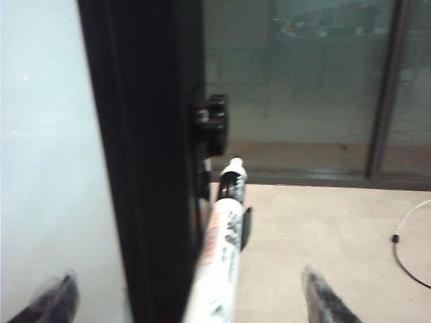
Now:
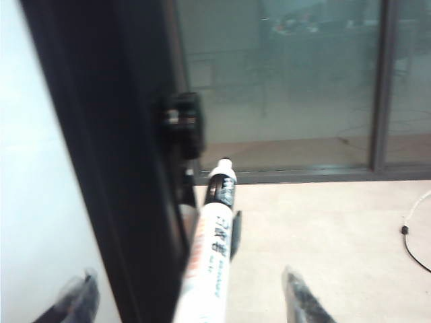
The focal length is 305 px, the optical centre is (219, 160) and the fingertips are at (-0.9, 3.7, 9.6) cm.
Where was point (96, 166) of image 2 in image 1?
[130, 157]
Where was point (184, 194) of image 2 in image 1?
[203, 188]
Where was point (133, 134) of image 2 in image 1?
[168, 131]
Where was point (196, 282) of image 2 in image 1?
[211, 269]
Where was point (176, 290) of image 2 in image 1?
[190, 276]
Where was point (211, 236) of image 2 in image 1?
[224, 229]
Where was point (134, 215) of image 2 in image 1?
[158, 205]
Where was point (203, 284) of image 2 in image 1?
[217, 271]
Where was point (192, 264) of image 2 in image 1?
[207, 253]
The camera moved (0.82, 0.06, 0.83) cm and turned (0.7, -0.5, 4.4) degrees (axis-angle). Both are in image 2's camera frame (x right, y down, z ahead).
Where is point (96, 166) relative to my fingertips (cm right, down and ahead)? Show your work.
Same point in image 1: (130, 157)
Lens distortion: small
Without the rotation = (130, 157) rotated by (-0.7, 0.5, -4.4) degrees = (133, 167)
Shift in x = 133 - 96 = 37 px
Pixels from centre = 133 - 219 = -86 px
Depth = (focal length × move right - pixels from centre × move ahead) / shift = (305 × 0.82 - (-86) × 0.83) / 37 = (250.1 - (-71.38)) / 37 = 321.48 / 37 = 8.7 cm
Right of the camera = (x - centre x) × depth / focal length = (96 - 219) × 8.7 / 305 = -3.5 cm
Down from the camera = (y - centre y) × depth / focal length = (166 - 160) × 8.7 / 305 = 0.2 cm
Offset = (right, down, depth) - fingertips = (-3.5, 0.2, 8.7) - (-0.9, 3.7, 9.6) = (-2.6, -3.5, -0.9) cm
Between the fingers? no
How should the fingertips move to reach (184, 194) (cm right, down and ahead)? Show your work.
Same point in image 1: (203, 188)
Lens distortion: small
Without the rotation = (203, 188) rotated by (-0.7, 0.5, -4.4) degrees = (208, 193)
Shift in x = 208 - 184 = 24 px
Pixels from centre = 208 - 219 = -11 px
Depth = (focal length × move right - pixels from centre × move ahead) / shift = (305 × 0.82 - (-11) × 0.83) / 24 = (250.1 - (-9.13)) / 24 = 259.23 / 24 = 10.8 cm
Right of the camera = (x - centre x) × depth / focal length = (184 - 219) × 10.8 / 305 = -1.2 cm
Down from the camera = (y - centre y) × depth / focal length = (194 - 160) × 10.8 / 305 = 1.2 cm
Offset = (right, down, depth) - fingertips = (-1.2, 1.2, 10.8) - (-0.9, 3.7, 9.6) = (-0.3, -2.5, 1.2) cm
Between the fingers? no
